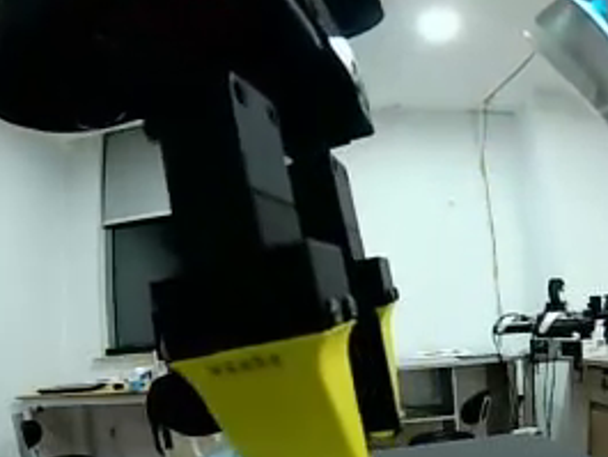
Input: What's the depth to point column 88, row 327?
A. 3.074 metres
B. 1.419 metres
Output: A
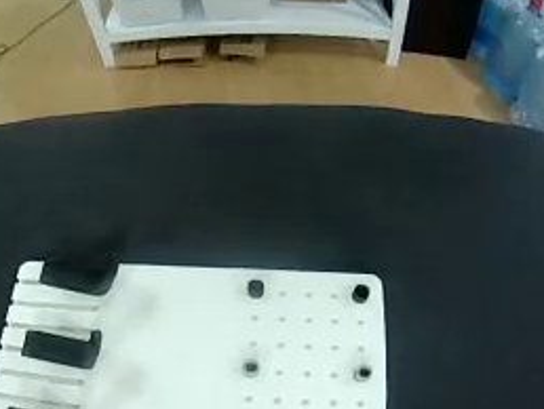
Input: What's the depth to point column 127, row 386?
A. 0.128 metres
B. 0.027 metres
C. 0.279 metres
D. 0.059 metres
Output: C
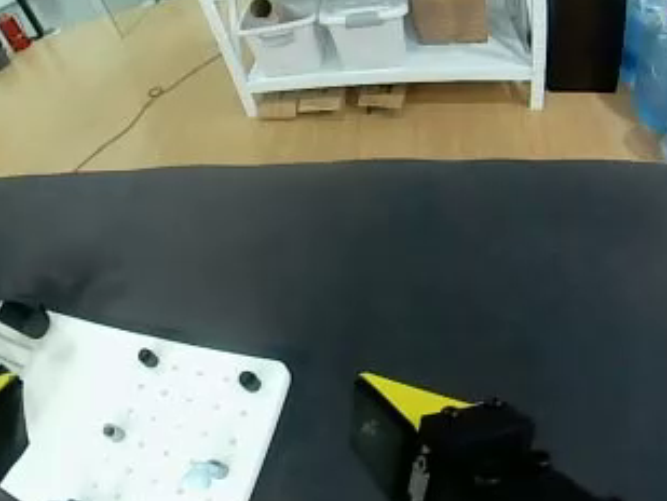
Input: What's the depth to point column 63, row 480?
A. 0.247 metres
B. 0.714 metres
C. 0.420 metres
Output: A
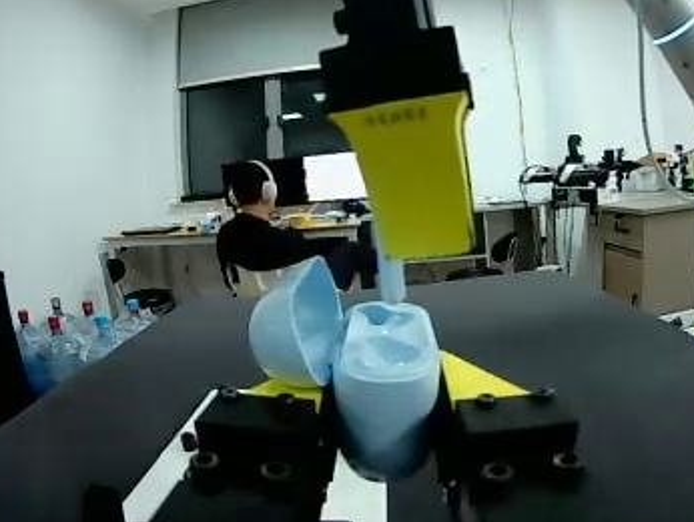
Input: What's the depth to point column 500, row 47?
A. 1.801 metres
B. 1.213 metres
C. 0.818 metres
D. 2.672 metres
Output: D
